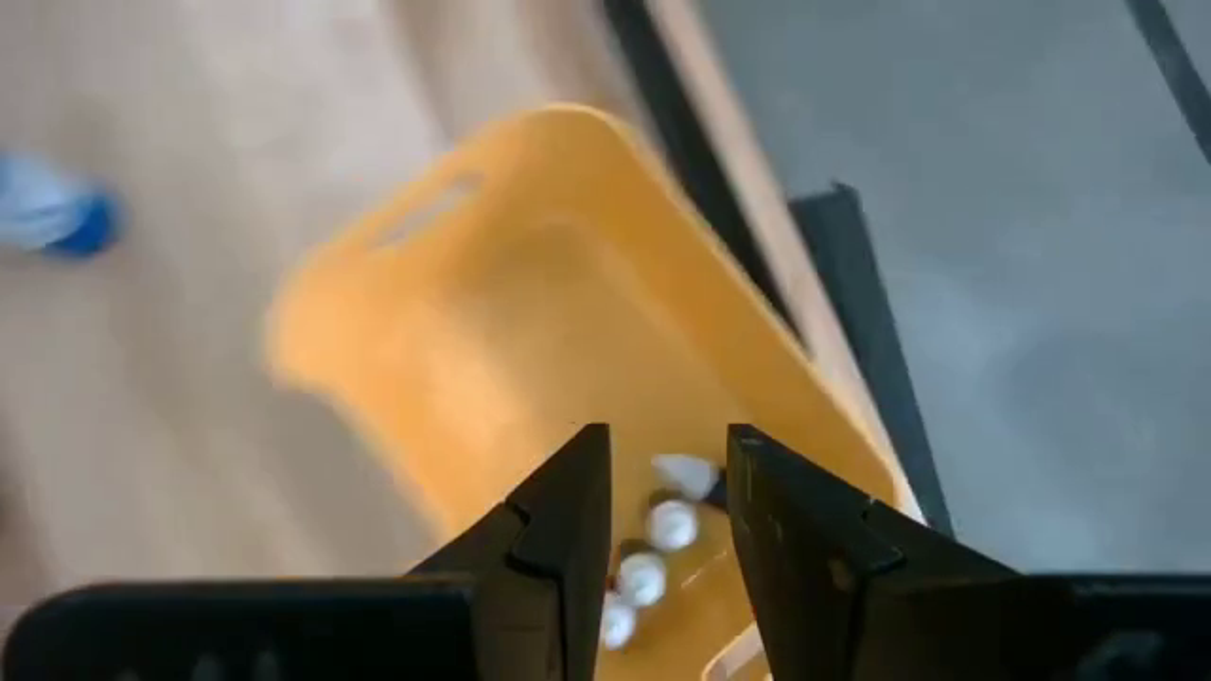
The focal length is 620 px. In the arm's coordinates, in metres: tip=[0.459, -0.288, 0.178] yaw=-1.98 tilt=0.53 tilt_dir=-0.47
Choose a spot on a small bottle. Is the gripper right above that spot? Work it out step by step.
Small bottle: at (57, 210)
Going straight down, the gripper lands at: (626, 446)
Offset right in the image ≈ -0.235 m
Offset up in the image ≈ 0.093 m
Image right, in the arm's axes = (cos(yaw), sin(yaw)) = (cos(-1.98), sin(-1.98)) = (-0.398, -0.917)
Image up, in the arm's axes = (-sin(yaw), cos(yaw)) = (0.917, -0.398)
Move = offset right × image right + offset up × image up = -0.235 × (-0.398, -0.917) + 0.093 × (0.917, -0.398) = (0.179, 0.178) m
Target = tip + move = (0.459, -0.288) + (0.179, 0.178) = (0.638, -0.110) m
Length of the move = √(0.179² + 0.178²) = 0.252 m
Lined up (within 0.02 m)? 0.252 ≥ 0.02, so no
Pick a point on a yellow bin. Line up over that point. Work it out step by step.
Yellow bin: at (532, 303)
Going straight down, the gripper lands at: (626, 446)
Offset right in the image ≈ -0.044 m
Offset up in the image ≈ 0.065 m
Image right, in the arm's axes = (cos(yaw), sin(yaw)) = (cos(-1.98), sin(-1.98)) = (-0.398, -0.917)
Image up, in the arm's axes = (-sin(yaw), cos(yaw)) = (0.917, -0.398)
Move = offset right × image right + offset up × image up = -0.044 × (-0.398, -0.917) + 0.065 × (0.917, -0.398) = (0.077, 0.014) m
Target = tip + move = (0.459, -0.288) + (0.077, 0.014) = (0.536, -0.274) m
Length of the move = √(0.077² + 0.014²) = 0.078 m
Lined up before the move (within 0.02 m)? 0.078 ≥ 0.02, so no
